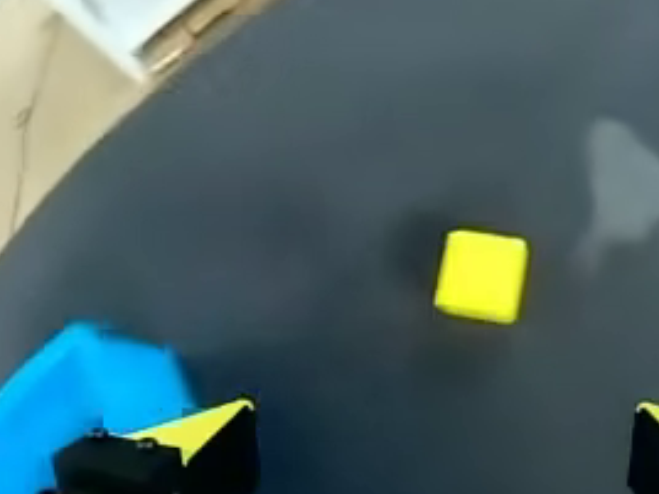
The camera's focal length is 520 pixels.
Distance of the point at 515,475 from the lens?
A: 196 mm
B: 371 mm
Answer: A
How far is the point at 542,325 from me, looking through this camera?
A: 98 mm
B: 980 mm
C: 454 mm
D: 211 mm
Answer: D
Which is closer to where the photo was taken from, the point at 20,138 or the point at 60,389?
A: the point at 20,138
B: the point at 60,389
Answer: B
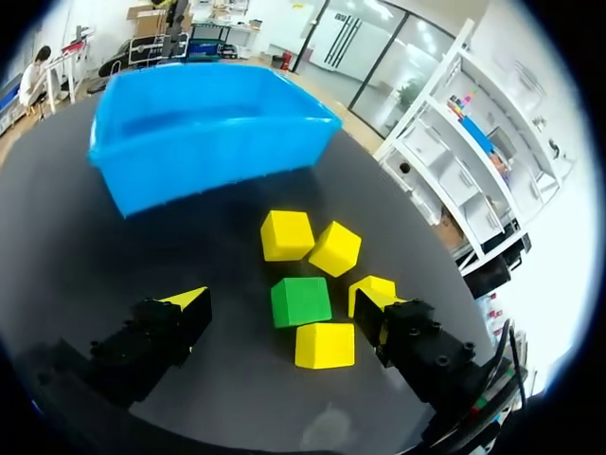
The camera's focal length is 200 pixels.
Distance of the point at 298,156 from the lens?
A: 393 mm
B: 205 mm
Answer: B
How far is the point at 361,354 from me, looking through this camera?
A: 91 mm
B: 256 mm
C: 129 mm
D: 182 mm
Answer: C
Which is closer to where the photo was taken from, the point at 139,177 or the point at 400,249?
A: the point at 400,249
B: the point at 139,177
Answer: B
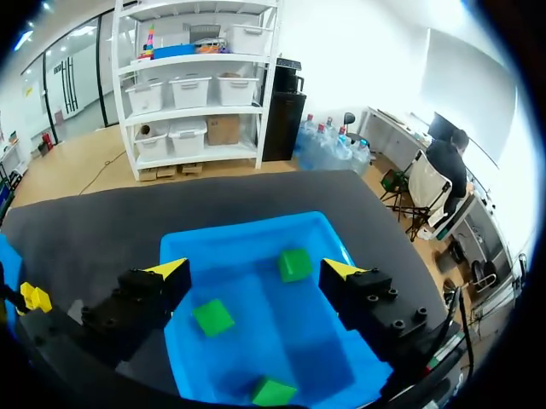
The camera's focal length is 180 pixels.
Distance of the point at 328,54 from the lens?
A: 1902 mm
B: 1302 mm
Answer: B
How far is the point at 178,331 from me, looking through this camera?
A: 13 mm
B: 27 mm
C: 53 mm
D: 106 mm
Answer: D
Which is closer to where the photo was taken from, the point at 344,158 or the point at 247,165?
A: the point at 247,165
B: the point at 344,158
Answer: B
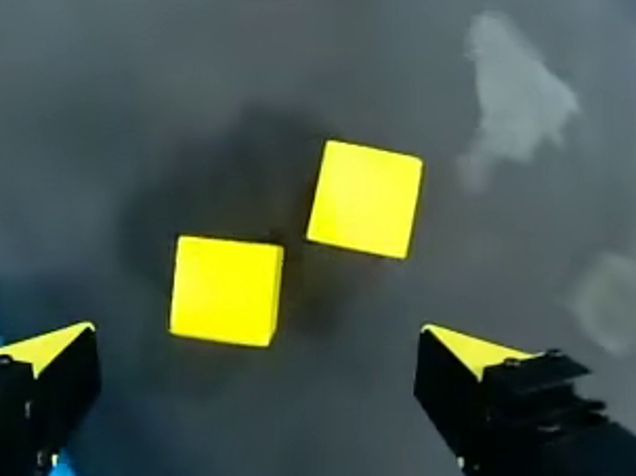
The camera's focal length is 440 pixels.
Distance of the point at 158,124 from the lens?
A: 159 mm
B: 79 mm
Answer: A
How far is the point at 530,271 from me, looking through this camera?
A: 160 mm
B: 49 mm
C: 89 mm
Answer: A
